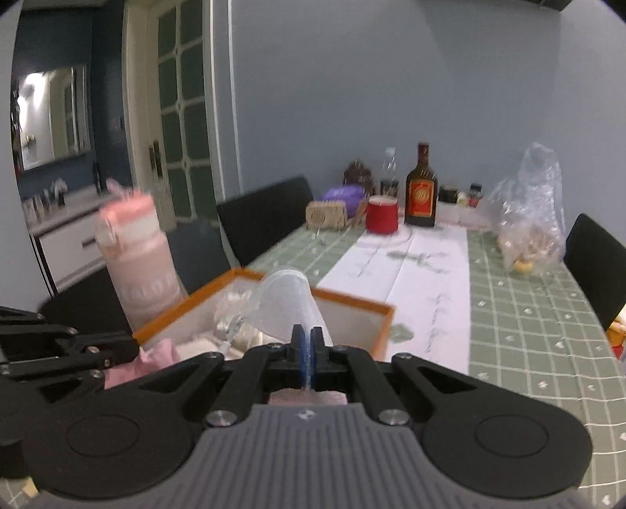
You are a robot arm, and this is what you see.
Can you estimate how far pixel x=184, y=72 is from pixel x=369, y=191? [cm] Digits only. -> 123.7
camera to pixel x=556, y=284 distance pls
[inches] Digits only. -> 19.0
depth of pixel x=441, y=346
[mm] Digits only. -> 385
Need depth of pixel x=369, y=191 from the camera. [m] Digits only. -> 0.971
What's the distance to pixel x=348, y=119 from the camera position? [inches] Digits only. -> 37.3
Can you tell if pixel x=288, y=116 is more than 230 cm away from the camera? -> Nope.
